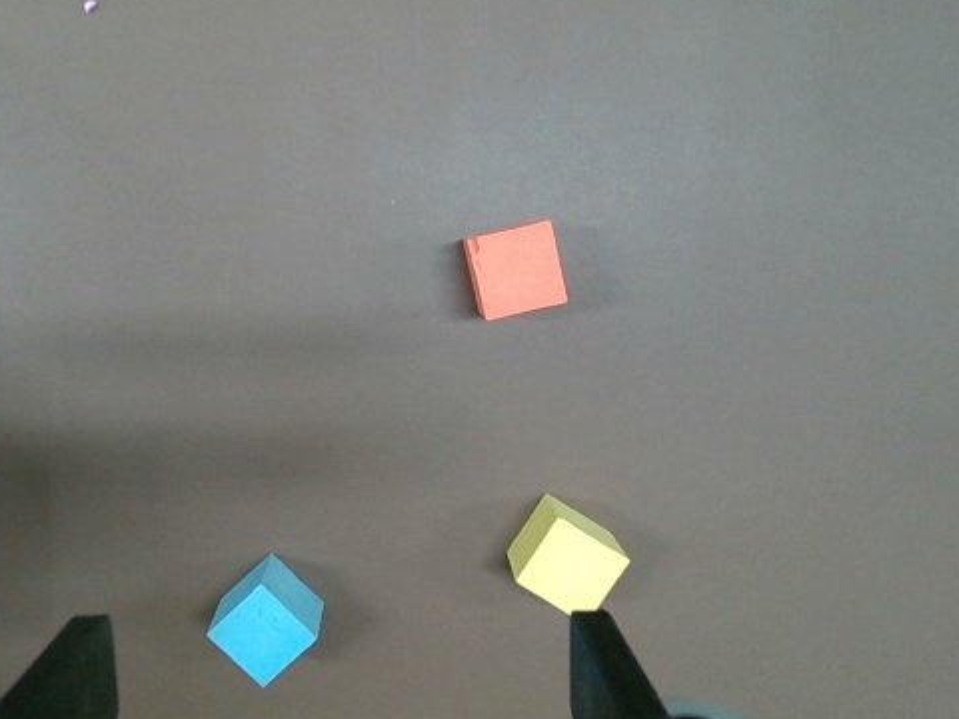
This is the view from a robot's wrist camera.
Is the small matte light-blue cube at (264, 626) on the left or right of the gripper as seen in the photo? Tell me briefly. Looks like left.
Is the yellow block at (562, 556) on the left or right of the gripper as seen in the photo? Tell me briefly. Looks like right.
Where is the small matte light-blue cube at (264, 626) vertically relative to where my hand is pointing, in the wrist camera image? Measure in centimeters. Tell me briefly. 20.0 centimeters down in the tool frame.
Along the line the hand is pointing, how far ahead of the fingertips does the small matte light-blue cube at (264, 626) lie? Measure in centimeters. Tell me briefly. Still 39.3 centimeters.
